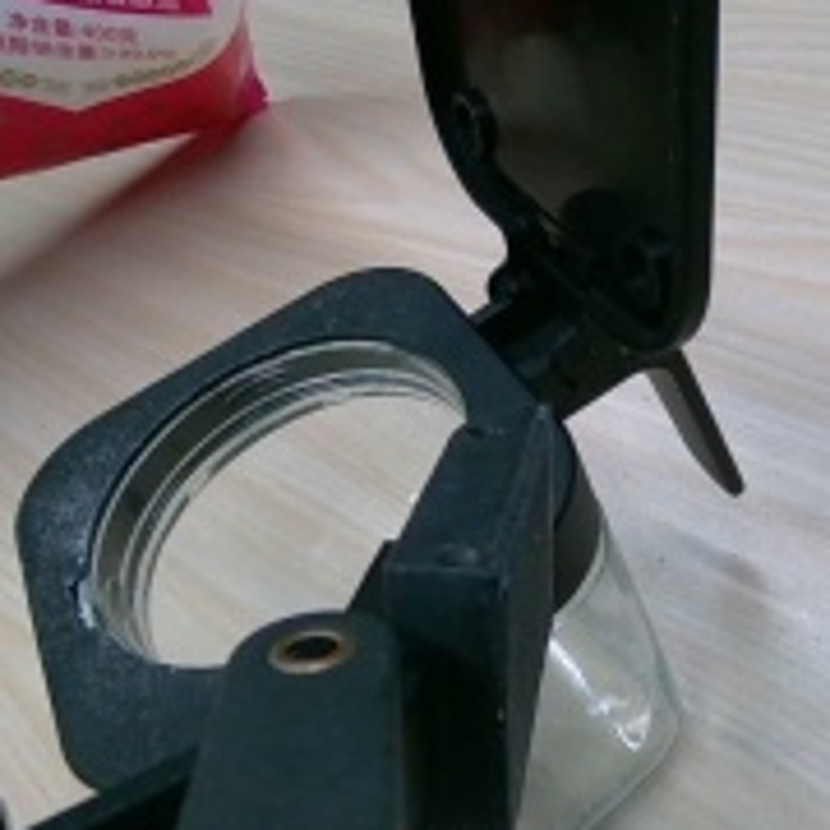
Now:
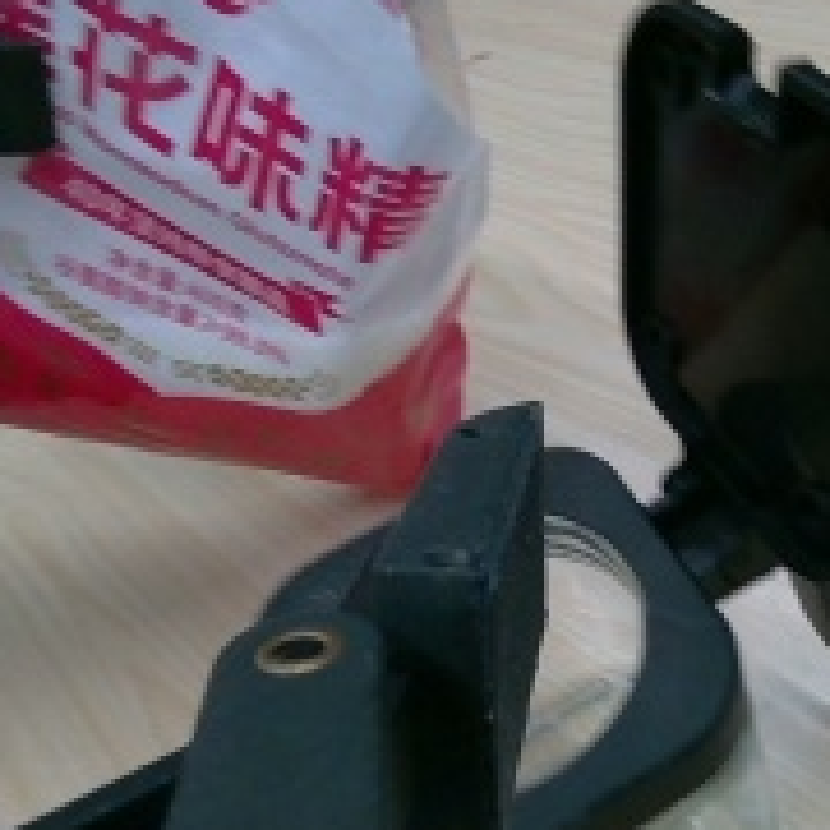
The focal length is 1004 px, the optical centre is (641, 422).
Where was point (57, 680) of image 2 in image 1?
out of view
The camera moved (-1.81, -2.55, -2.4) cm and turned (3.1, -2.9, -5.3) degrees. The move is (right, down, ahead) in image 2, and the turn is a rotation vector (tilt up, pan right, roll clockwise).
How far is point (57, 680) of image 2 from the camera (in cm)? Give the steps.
In image 1: out of view, so can't triangulate
Estimated depth: about 28.8 cm
